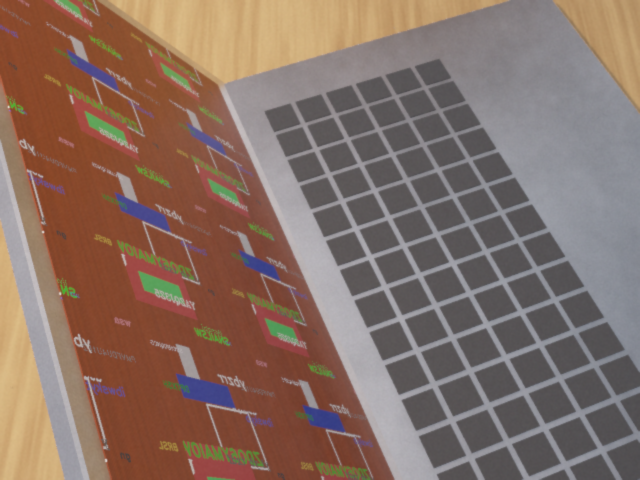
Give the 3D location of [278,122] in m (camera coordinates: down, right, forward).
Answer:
(-0.067, -0.024, 0.512)

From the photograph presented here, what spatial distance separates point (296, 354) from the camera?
386mm

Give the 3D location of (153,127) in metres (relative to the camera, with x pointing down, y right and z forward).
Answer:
(-0.050, -0.075, 0.403)

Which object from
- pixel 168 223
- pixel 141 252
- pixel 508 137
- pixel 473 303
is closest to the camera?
pixel 141 252

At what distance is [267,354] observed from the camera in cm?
36.2

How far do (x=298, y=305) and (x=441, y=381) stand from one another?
0.077 meters

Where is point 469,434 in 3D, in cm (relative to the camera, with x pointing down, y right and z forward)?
(8.9, 6.8, 41.2)

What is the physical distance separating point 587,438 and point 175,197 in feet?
0.705

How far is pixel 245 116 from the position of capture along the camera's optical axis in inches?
20.31

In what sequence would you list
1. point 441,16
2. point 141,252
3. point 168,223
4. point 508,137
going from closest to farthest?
1. point 141,252
2. point 168,223
3. point 508,137
4. point 441,16

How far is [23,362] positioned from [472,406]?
22.0 centimetres

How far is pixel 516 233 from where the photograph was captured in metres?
0.473

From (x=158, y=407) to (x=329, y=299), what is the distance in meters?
0.184

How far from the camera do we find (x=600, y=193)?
487 millimetres

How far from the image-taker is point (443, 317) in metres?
0.446

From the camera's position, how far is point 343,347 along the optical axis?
1.434 feet

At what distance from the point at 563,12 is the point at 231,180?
10.52 inches

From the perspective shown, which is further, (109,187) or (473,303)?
(473,303)

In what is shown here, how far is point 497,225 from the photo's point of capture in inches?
18.67

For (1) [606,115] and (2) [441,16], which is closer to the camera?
(1) [606,115]

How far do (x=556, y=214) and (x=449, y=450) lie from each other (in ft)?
0.480

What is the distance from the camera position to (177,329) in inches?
12.40

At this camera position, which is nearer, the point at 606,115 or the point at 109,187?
the point at 109,187
